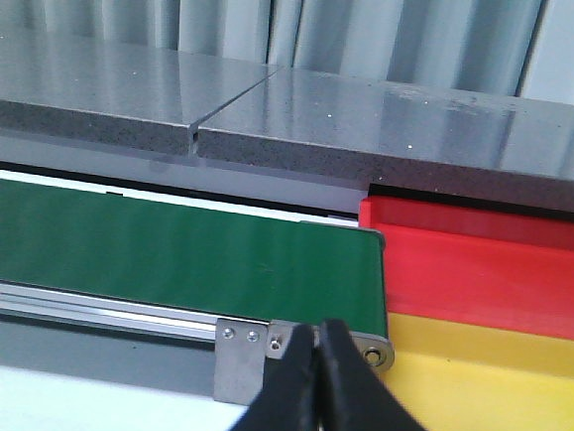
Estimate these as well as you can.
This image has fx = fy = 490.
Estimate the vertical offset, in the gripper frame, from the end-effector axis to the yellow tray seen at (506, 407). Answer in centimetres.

It's 17.7 centimetres down.

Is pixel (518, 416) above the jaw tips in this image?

No.

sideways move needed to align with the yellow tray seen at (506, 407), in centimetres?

From here, 13.5 centimetres right.

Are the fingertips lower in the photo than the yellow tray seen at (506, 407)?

No.

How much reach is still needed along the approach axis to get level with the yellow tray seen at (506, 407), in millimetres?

The yellow tray seen at (506, 407): 191 millimetres.

